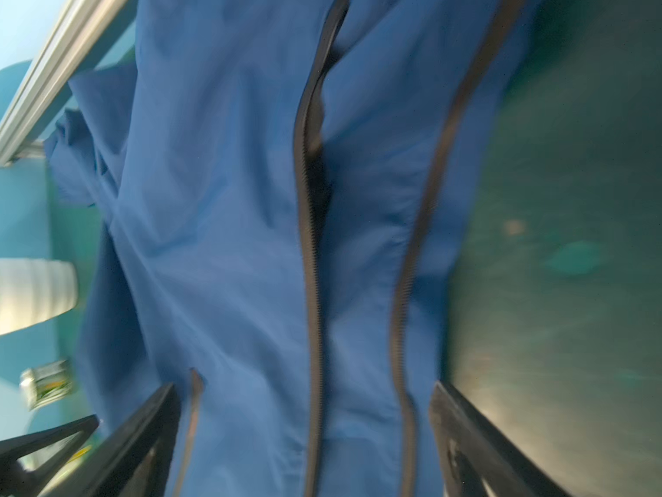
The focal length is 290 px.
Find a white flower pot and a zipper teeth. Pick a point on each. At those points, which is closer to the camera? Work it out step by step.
White flower pot: pixel (32, 285), depth ≈ 50.8 cm
Zipper teeth: pixel (420, 225), depth ≈ 17.0 cm
Compare the depths: 17.0 < 50.8
Closer: zipper teeth
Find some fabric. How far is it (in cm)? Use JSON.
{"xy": [171, 149], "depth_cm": 17.7}
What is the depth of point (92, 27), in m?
0.33
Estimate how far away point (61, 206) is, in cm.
62.5
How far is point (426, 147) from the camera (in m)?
0.16
